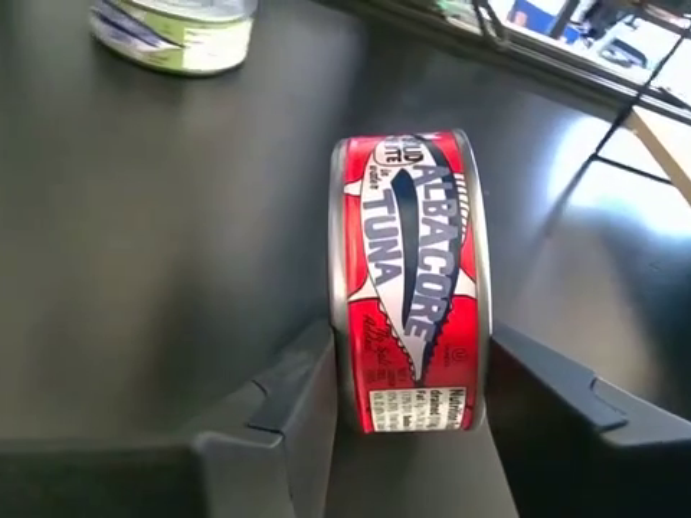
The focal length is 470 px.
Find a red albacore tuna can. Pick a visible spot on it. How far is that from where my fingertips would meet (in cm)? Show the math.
Where the fingertips would meet: pixel (415, 341), depth: about 10.9 cm
Red albacore tuna can: pixel (406, 225), depth: about 9.9 cm
Ahead = object depth - fingertip depth = 9.9 - 10.9 = -1.0 cm
Right of the fingertips: about -0.3 cm
Down from the fingertips: about -2.6 cm
Distance = sqrt(ahead^2 + right^2 + down^2) = sqrt((-1.0)^2 + (-0.3)^2 + (-2.6)^2) = 2.8 cm
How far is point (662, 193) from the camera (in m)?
0.380
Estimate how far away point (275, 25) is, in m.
0.357
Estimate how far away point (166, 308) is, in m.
0.157
